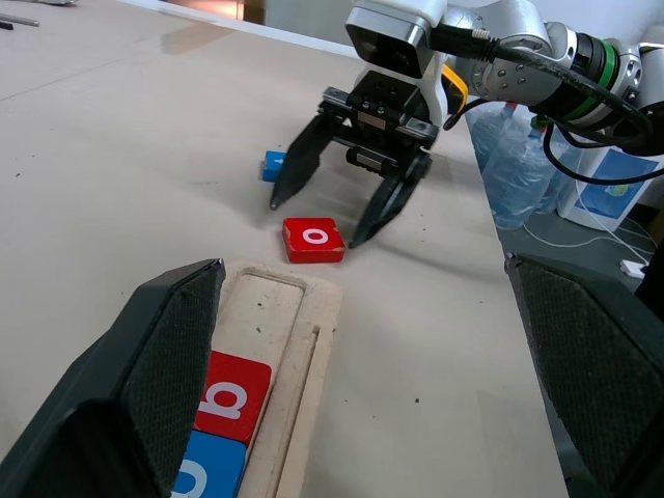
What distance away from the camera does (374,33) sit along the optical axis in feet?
0.65

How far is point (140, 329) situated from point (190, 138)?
0.28m

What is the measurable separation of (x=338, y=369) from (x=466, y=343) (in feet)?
0.23

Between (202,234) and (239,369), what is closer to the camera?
(239,369)

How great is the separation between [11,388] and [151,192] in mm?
136

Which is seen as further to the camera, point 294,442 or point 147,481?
point 294,442

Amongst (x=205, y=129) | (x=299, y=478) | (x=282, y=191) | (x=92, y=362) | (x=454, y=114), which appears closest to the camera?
(x=92, y=362)

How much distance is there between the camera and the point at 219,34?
610 millimetres

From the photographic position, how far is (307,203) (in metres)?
0.27

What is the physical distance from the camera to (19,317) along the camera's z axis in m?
0.16

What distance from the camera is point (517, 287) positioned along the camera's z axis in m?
0.10

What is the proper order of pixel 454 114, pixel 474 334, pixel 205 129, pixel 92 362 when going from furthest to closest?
1. pixel 205 129
2. pixel 454 114
3. pixel 474 334
4. pixel 92 362

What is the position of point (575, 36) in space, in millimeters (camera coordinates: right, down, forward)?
(168, -148, 282)

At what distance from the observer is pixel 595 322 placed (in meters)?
0.07

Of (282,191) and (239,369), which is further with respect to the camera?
(282,191)

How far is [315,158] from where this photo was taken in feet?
0.87

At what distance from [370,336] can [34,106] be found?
1.018ft

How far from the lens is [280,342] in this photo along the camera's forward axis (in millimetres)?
172

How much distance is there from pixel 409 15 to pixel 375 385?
0.17 meters

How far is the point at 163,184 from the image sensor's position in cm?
25.6

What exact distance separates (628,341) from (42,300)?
20.1 cm

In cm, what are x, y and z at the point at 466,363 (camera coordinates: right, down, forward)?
(6.1, 5.4, 18.9)

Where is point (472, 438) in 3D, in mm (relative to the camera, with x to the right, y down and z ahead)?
(54, 75, 159)
